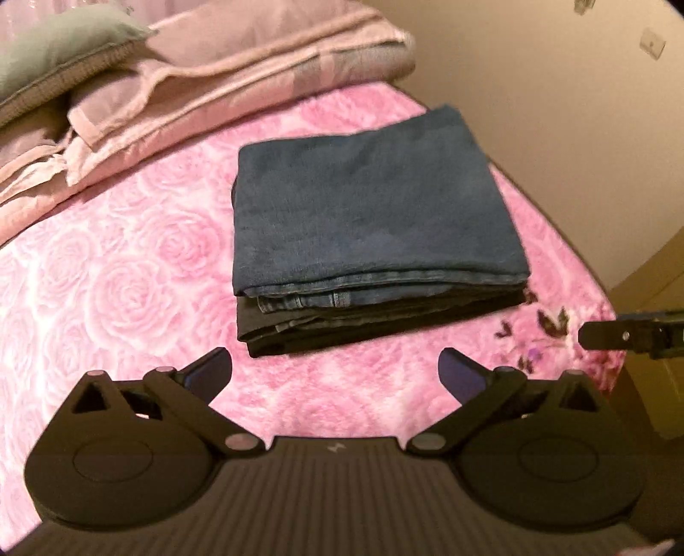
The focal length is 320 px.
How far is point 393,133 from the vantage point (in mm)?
415

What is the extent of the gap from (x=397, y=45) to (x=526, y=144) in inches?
34.26

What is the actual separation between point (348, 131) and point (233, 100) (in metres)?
0.224

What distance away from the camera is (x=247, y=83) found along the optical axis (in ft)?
1.553

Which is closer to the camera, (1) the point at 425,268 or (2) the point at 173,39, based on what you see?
(1) the point at 425,268

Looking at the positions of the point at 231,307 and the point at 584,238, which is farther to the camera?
the point at 584,238

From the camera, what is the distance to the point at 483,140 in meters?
1.341

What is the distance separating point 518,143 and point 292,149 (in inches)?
49.42

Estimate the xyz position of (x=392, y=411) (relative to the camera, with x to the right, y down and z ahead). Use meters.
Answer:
(0.058, 0.160, 0.332)

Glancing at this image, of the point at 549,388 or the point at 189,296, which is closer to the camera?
the point at 549,388

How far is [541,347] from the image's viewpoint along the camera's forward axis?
1.248 ft

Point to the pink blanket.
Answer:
(128, 278)

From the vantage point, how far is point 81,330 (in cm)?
32.5

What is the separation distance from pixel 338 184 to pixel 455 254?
153mm

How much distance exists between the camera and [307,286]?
28.9 centimetres

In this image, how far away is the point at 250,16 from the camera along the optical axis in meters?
0.467

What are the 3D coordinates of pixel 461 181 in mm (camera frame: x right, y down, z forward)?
(153, -116, 374)

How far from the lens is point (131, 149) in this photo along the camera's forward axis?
387 mm
